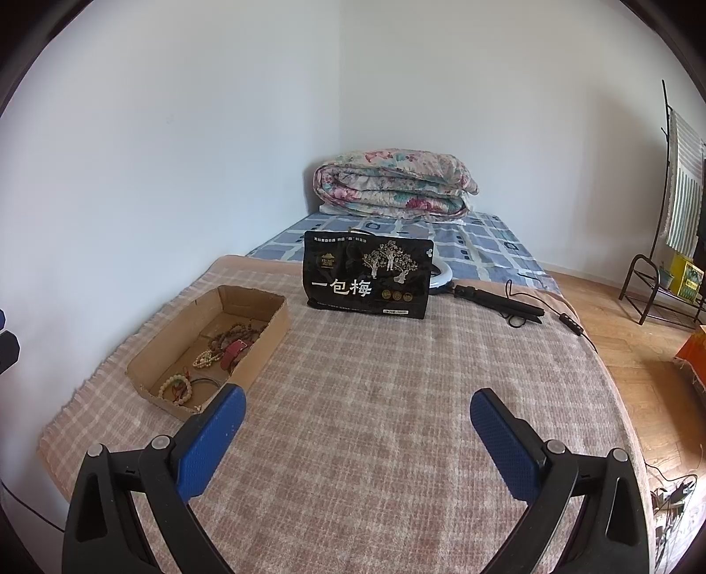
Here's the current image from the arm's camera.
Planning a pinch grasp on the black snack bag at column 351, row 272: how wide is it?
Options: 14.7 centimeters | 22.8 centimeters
14.7 centimeters
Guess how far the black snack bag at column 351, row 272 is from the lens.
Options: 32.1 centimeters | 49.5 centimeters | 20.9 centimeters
49.5 centimeters
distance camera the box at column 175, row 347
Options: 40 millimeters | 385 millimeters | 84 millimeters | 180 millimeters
385 millimeters
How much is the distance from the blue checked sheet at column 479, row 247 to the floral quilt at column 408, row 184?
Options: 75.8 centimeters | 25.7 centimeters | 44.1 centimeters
44.1 centimeters
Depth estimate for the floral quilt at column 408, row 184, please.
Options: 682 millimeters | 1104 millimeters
1104 millimeters
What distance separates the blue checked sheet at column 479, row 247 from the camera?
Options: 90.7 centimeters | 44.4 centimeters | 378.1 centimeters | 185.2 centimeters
90.7 centimeters
